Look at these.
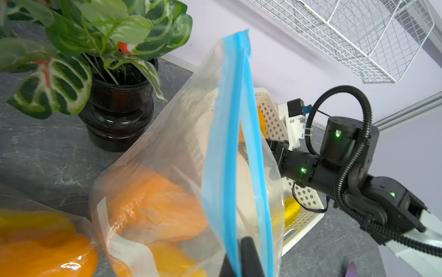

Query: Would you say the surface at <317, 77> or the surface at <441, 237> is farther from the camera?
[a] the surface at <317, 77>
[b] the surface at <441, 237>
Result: a
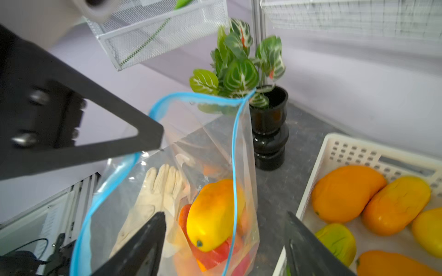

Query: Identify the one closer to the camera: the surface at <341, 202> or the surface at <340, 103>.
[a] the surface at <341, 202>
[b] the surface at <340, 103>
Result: a
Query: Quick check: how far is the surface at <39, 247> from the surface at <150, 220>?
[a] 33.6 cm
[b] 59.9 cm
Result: b
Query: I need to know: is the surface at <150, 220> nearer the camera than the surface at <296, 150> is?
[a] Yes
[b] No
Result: a
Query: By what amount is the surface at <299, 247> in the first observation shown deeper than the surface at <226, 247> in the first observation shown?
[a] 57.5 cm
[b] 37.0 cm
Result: b
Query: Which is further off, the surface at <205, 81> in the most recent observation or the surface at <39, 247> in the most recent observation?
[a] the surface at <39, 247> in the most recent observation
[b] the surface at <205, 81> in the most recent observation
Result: a
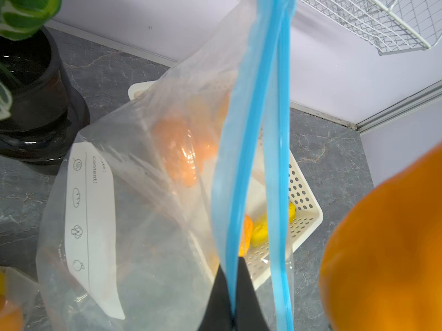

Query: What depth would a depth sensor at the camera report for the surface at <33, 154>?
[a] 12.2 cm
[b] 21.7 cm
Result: b
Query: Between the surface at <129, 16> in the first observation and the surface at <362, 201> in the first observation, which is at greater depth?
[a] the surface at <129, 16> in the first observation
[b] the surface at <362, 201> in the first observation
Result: b
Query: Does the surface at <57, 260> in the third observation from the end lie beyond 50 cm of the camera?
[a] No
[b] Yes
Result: a
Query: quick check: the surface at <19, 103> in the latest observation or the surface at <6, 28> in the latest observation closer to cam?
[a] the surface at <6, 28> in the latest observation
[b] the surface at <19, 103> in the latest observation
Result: a
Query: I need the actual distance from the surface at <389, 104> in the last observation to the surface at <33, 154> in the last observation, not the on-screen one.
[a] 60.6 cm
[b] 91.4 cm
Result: b
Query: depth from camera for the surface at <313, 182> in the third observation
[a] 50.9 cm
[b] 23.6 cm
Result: a
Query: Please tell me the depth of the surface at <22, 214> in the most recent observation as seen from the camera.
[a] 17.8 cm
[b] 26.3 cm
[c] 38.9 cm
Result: b
